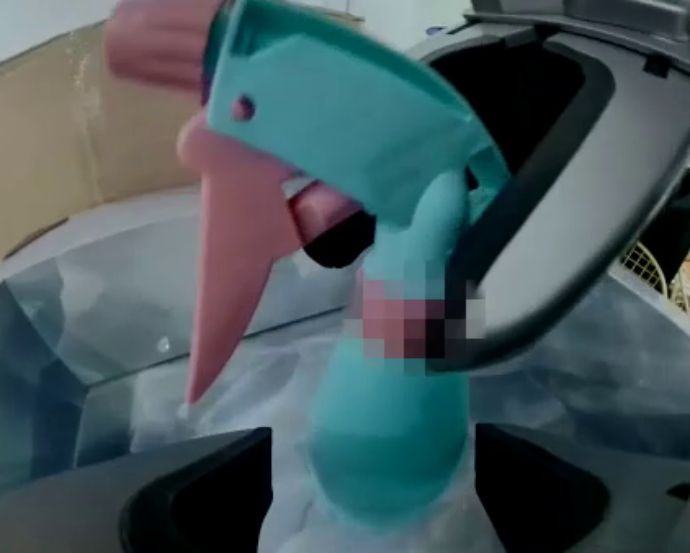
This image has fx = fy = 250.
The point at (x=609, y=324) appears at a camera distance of 12 centimeters.
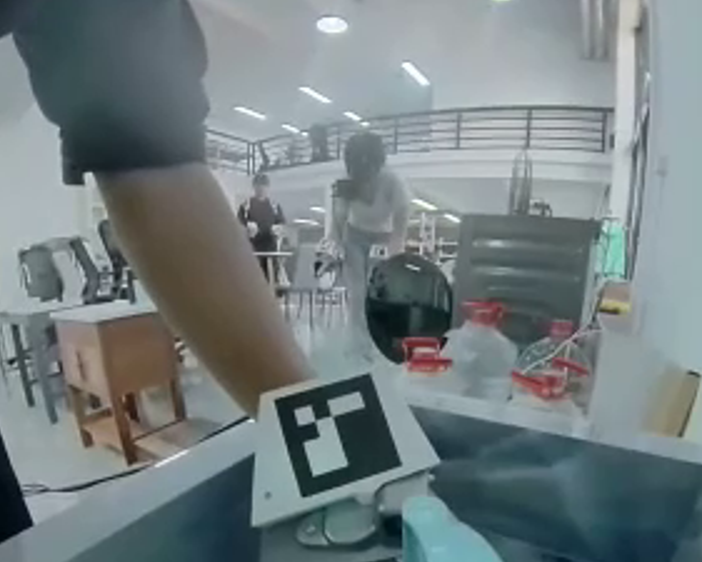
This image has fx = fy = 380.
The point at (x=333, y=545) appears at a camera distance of 15 centimeters.
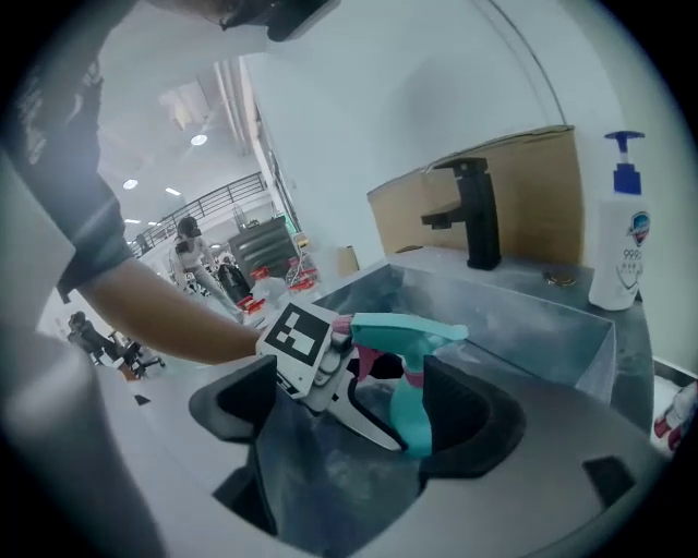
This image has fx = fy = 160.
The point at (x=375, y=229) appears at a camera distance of 73 centimeters.
